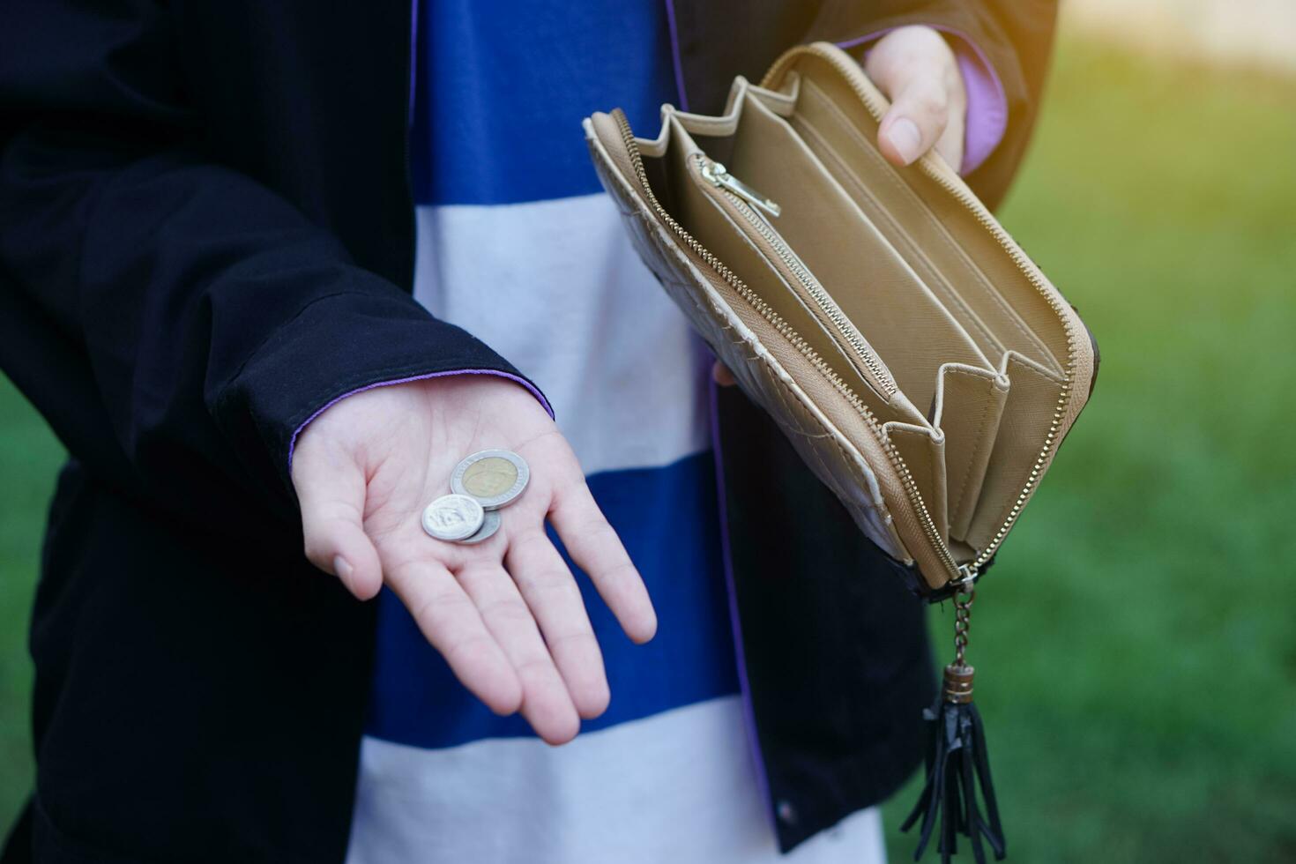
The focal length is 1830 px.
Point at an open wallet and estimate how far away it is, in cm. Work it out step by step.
Location: (860, 307)
Edge pixels: (666, 105), (1024, 505)
Size in the image = sqrt((1024 - 666)^2 + (505 - 105)^2) = 537 px
Physical size: about 17.5 cm
Distance from the camera = focal length * physical size / size in the image = 1830 * 17.5 / 537 = 59.6 cm
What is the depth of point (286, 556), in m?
0.66
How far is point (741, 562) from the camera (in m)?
0.70
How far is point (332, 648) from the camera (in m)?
0.67
